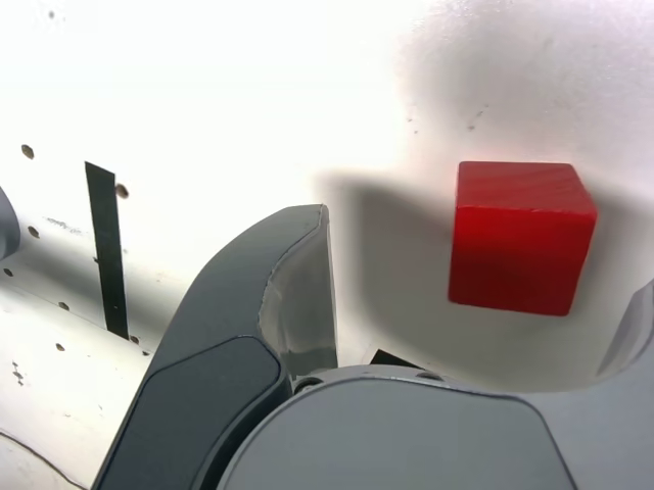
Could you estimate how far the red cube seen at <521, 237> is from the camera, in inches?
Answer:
Depth: 4.5in.
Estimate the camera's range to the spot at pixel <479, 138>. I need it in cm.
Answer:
It's about 14.9cm away.
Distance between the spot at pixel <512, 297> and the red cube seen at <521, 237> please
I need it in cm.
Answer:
approx 2.1cm
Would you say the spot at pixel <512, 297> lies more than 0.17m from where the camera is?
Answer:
no
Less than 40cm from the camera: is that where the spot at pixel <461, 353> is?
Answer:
yes
